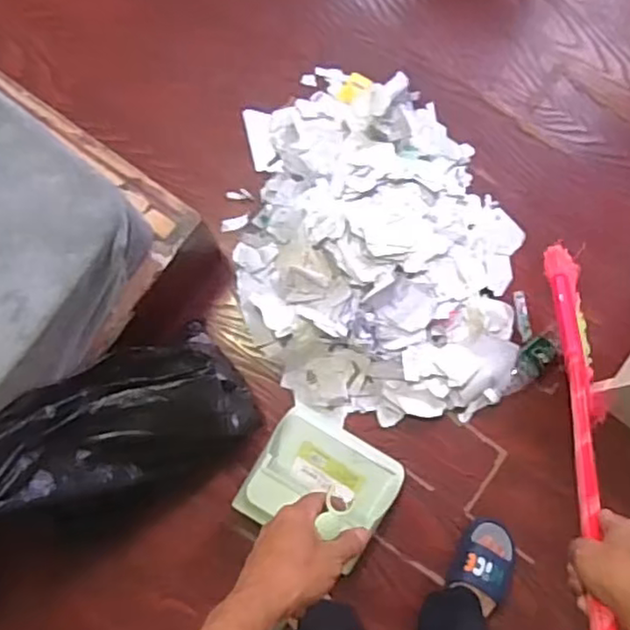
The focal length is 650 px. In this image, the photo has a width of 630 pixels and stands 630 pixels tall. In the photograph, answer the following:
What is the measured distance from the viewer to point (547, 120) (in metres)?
1.477

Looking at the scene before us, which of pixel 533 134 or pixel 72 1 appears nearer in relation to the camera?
pixel 533 134

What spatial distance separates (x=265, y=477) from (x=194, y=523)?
0.668ft

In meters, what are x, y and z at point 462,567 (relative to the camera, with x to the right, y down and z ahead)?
(0.291, 0.497, 1.215)

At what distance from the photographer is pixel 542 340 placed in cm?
133.8

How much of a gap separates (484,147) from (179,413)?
2.834ft

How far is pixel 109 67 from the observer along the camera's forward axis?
1.654 meters

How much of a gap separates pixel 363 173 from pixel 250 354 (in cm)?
43.6

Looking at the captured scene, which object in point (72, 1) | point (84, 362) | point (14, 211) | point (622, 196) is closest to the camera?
point (14, 211)

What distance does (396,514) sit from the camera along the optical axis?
1.295 meters

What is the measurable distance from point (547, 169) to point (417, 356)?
510 millimetres

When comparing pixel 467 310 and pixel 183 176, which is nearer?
pixel 467 310

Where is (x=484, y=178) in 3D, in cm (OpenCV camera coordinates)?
(37.7, -29.6, 145.2)

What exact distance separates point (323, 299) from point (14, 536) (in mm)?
826

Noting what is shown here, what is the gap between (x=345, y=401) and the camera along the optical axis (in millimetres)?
1335

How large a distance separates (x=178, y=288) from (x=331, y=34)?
2.223 ft

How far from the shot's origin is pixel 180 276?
1.380 meters

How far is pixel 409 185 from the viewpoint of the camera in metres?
1.345

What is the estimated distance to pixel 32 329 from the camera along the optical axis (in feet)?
3.129

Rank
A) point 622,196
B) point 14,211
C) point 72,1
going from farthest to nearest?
point 72,1
point 622,196
point 14,211

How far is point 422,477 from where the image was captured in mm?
1313

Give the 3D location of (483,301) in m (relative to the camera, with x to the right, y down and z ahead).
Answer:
(0.355, -0.025, 1.352)

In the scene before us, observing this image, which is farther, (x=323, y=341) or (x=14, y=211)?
(x=323, y=341)
